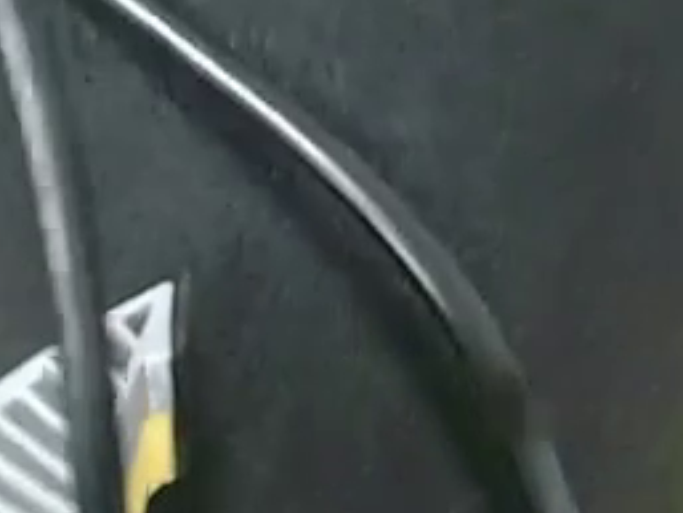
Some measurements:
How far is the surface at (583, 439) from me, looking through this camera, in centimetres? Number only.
14.3

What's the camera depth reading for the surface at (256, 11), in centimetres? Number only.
13.5

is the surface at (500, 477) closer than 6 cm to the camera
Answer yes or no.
no

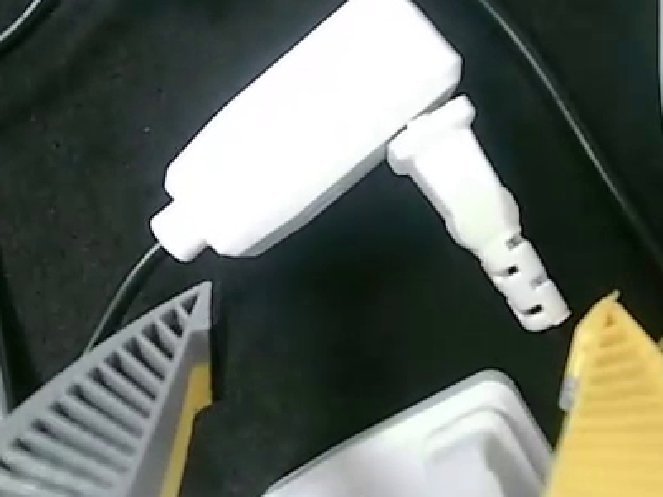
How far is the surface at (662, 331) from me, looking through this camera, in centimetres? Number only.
13.0

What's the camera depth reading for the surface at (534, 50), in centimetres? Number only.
13.4

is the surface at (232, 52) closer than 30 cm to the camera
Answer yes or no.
yes

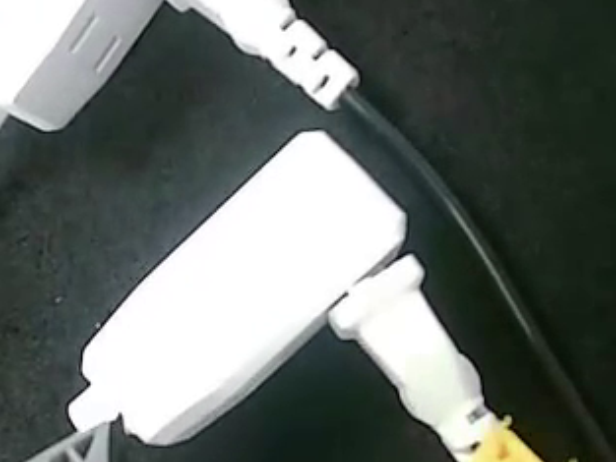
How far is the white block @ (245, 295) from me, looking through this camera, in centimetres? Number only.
12.5

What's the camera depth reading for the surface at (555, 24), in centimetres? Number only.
15.2

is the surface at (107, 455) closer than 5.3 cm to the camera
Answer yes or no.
no

